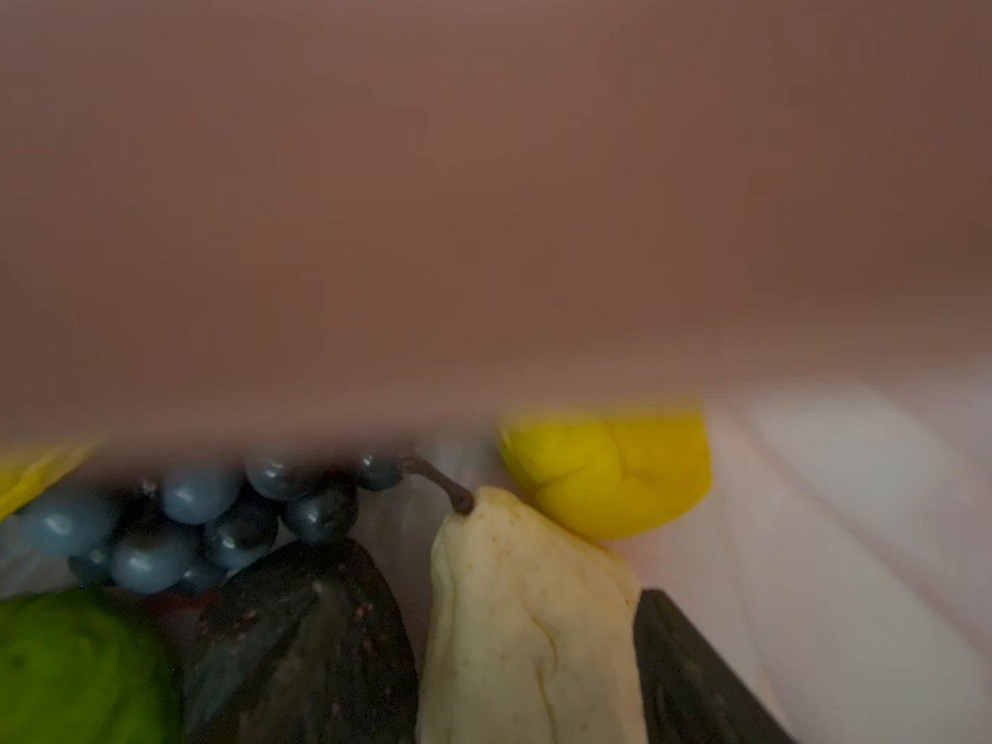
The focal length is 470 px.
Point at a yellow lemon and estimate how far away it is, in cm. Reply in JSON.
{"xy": [611, 474], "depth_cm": 12.6}
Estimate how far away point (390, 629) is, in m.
0.12
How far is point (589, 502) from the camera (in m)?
0.13
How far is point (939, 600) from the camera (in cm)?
19.6
